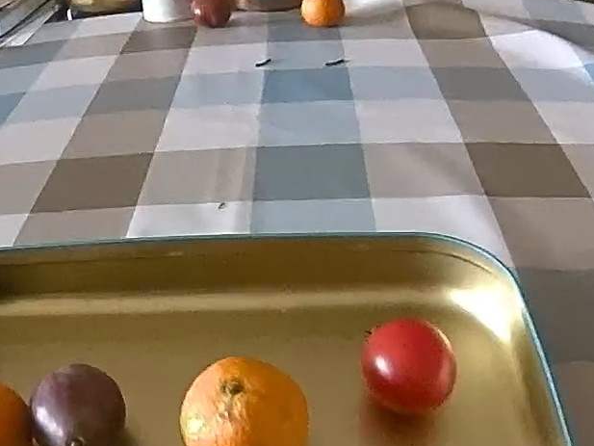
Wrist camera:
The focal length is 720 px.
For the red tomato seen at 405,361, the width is 3 cm.
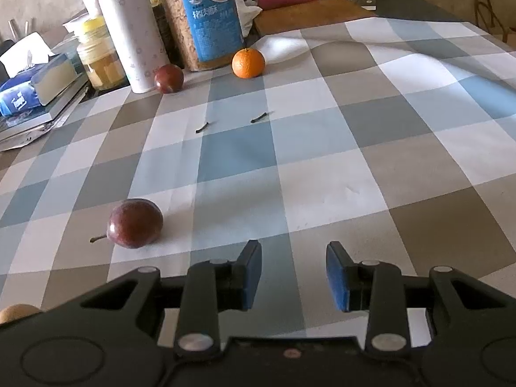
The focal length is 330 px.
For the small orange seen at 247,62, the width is 4 cm.
